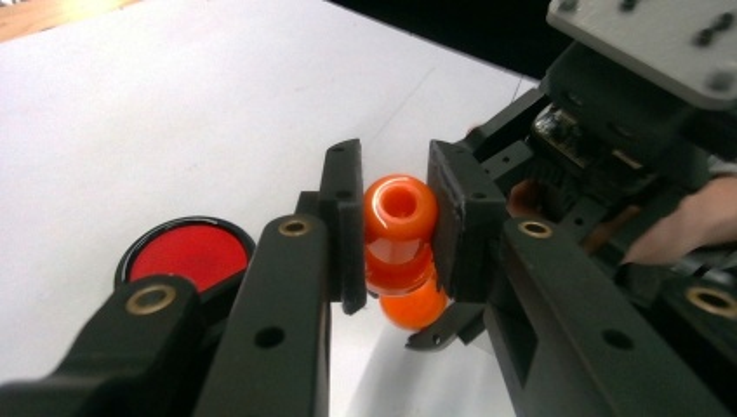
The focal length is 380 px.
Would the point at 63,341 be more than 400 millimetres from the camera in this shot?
No

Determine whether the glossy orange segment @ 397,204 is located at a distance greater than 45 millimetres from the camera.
Yes

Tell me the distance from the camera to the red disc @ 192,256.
194 millimetres

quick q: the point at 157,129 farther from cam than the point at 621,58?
Yes

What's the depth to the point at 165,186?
236 millimetres

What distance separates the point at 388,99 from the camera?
361 millimetres

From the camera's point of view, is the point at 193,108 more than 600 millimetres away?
No

